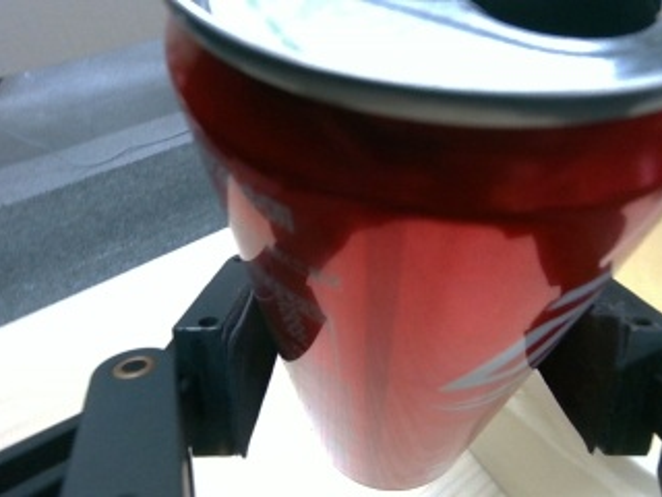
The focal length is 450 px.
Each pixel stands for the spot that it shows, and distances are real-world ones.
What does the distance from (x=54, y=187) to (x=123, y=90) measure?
556 mm

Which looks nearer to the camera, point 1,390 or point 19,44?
point 1,390

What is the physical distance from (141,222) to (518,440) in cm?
132.1

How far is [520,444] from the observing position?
0.736 ft

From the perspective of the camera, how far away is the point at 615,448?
7.1 cm

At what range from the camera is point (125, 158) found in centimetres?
155.4

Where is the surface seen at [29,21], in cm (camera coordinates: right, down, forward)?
(-85.9, -65.0, 135.6)

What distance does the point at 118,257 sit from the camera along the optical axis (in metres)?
1.283

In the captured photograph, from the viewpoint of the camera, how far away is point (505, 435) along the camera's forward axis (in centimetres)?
23.4

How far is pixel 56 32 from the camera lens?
1.401 metres

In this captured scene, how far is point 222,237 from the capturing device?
42.8cm

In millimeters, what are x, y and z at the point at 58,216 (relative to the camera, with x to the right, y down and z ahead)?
(-801, -95, 1393)

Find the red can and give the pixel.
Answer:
[427,290]

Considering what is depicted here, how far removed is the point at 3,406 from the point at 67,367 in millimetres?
44

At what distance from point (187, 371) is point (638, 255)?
303mm

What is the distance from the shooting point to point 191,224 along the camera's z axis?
134.9 cm

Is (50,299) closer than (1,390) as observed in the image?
No

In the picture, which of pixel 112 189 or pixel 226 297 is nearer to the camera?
pixel 226 297
